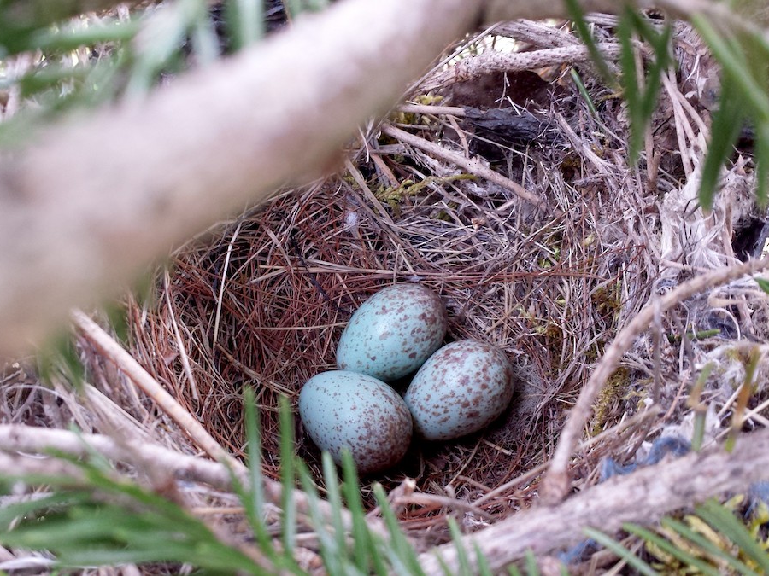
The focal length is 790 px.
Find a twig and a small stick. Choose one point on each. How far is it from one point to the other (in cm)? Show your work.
Twig: at (123, 456), depth ~ 13.1 cm
Small stick: at (152, 388), depth ~ 17.0 cm
Difference across the image ~ 0.7 cm
Depth difference = 17.0 - 13.1 = 3.9 cm
Total distance = sqrt(difference across the image**2 + depth difference**2) = sqrt(0.7**2 + 3.9**2) = 4.0 cm
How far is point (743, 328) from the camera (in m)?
0.202
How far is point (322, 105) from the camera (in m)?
0.080
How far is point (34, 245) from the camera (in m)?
0.074
